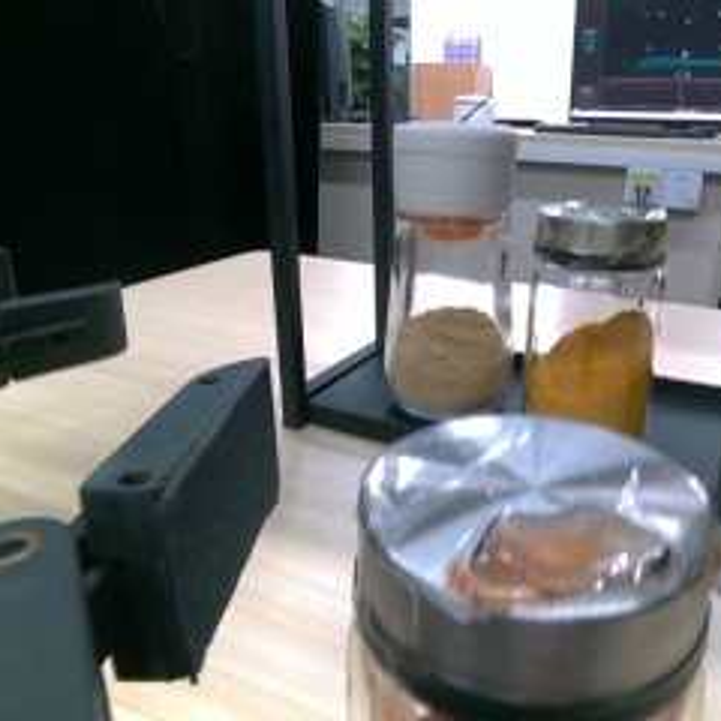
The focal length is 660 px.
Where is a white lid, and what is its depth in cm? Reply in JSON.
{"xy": [452, 157], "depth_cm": 27.4}
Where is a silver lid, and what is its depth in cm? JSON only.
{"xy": [590, 235], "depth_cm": 25.9}
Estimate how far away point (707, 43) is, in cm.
172.8
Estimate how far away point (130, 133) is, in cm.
150.3
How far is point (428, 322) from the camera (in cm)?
30.4
